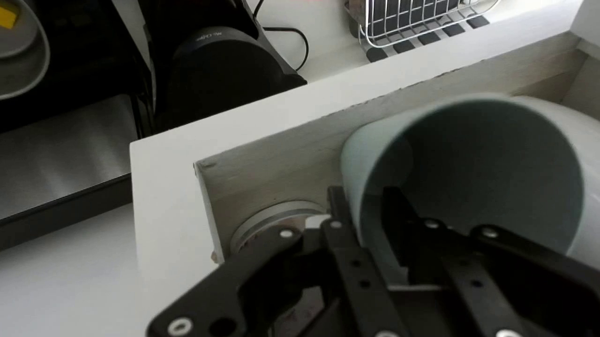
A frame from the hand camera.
- Are the camera and the point at <430, 226> separated by more than 20 centimetres? (Y/N)
= N
- What's the range from the camera to the point at <322, 130>, in cm? Number only.
= 24.0
- Say the depth of the point at <405, 17>. Report lengths in cm. Number only.
= 76.6
- Quick one: the point at <365, 60> nearer the lens than the point at <27, 41>? (Y/N)
= N
